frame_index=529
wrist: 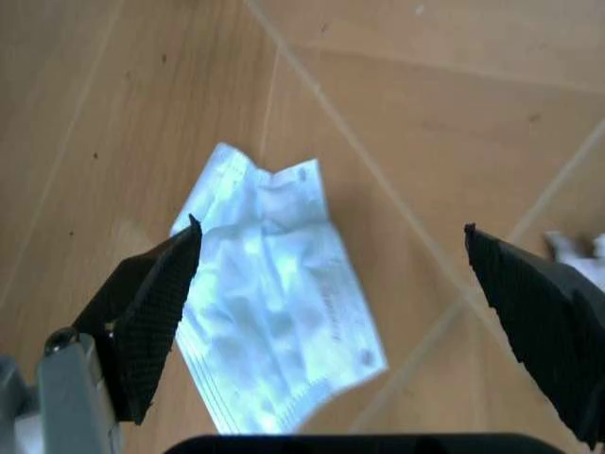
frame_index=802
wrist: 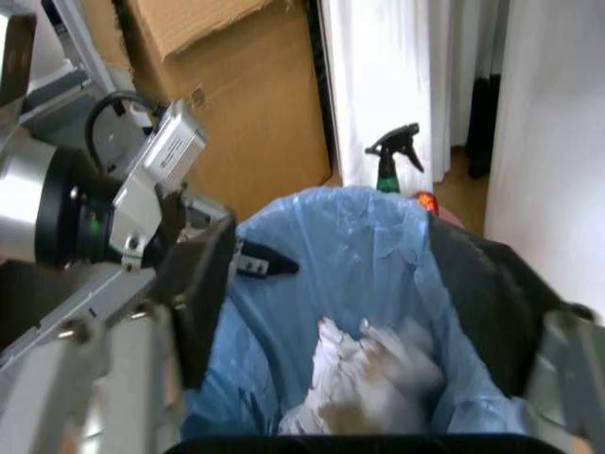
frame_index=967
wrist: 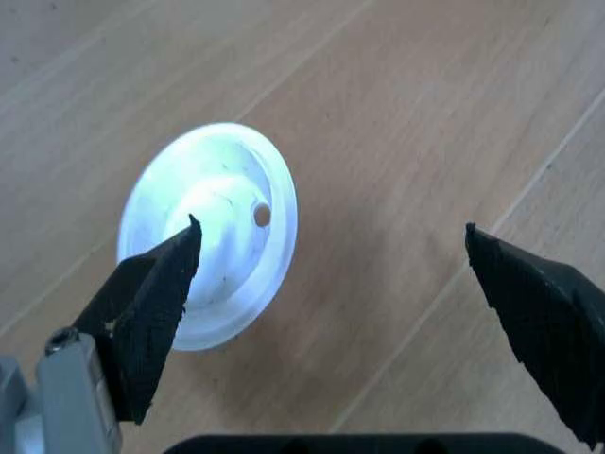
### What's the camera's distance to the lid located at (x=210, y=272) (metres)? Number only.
0.159

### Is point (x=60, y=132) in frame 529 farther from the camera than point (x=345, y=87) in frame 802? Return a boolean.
false

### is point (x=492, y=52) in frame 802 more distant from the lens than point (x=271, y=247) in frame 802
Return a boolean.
true

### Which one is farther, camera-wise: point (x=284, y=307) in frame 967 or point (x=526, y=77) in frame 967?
point (x=526, y=77) in frame 967

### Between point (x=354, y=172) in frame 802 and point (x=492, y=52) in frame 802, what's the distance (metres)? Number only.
0.510

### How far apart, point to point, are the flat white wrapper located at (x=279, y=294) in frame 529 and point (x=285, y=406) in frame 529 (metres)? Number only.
0.051

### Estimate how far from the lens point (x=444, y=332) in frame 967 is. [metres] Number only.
0.148

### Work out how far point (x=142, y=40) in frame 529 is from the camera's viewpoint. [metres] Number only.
0.272

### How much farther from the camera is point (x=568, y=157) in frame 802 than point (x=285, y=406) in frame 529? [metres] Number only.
0.168

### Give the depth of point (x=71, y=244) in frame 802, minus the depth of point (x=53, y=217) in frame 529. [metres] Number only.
-0.034

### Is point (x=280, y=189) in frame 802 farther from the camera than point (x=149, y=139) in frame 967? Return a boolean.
true

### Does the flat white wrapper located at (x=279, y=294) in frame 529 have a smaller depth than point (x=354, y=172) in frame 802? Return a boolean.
true

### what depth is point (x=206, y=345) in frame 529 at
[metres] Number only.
0.194

